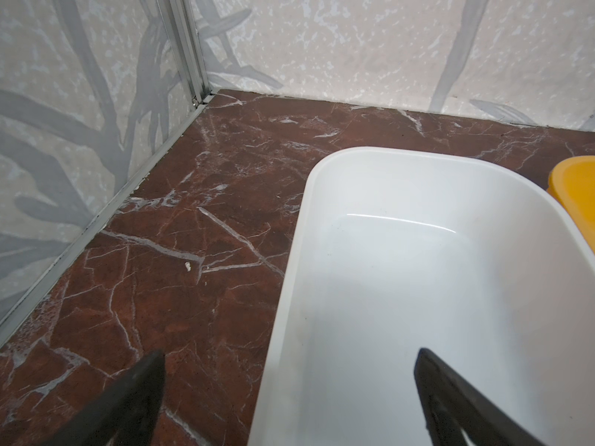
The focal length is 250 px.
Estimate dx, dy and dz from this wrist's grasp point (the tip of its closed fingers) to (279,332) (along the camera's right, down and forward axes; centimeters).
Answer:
(-0.5, -0.4, 1.9)

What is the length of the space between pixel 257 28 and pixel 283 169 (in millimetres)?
233

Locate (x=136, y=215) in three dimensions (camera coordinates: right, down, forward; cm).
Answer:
(-15.8, -0.7, 24.0)

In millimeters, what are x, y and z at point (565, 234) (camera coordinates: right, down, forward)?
(159, 6, 154)

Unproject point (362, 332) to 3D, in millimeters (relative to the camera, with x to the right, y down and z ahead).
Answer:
(45, 71, 177)

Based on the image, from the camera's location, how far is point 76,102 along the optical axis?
0.26 m

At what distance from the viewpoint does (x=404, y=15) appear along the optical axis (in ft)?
1.07

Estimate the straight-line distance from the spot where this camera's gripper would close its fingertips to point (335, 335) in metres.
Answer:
0.09

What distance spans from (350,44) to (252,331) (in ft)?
1.23

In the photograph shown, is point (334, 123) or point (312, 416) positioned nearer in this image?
point (312, 416)

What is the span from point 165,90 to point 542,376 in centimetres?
49.8

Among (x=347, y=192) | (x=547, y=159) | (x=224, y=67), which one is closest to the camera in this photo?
(x=347, y=192)

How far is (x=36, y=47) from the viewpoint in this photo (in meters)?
0.22

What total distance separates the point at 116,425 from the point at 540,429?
0.20m

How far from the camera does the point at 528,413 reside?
148mm

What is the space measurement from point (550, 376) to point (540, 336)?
0.065ft

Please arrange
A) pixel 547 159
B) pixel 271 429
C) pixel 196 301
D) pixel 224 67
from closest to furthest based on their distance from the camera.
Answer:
pixel 271 429 → pixel 196 301 → pixel 547 159 → pixel 224 67

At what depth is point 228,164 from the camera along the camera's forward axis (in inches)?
11.36

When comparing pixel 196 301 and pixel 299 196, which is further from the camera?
pixel 299 196

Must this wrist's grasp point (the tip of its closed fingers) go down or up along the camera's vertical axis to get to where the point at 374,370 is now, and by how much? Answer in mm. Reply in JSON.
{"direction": "down", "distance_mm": 38}

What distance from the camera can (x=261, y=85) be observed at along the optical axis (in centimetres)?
42.3

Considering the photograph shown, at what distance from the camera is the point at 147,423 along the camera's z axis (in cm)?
8.2

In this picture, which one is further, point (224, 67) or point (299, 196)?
point (224, 67)

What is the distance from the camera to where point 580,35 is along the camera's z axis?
307 mm

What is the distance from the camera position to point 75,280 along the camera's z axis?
19.9cm

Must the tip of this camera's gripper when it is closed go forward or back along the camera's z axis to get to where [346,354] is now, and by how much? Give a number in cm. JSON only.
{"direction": "forward", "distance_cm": 7.4}

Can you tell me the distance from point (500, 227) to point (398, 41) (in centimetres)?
28.0
